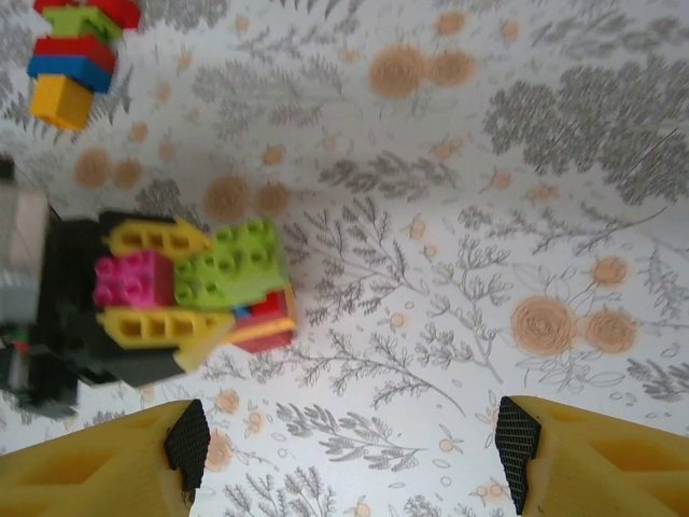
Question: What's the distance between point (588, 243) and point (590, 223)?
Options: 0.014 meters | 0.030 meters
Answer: 0.014 meters

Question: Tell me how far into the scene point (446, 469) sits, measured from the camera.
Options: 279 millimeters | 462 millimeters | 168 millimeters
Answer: 279 millimeters

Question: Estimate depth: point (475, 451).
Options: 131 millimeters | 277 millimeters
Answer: 277 millimeters

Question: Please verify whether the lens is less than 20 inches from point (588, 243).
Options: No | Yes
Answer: Yes

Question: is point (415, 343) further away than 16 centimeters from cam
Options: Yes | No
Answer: Yes

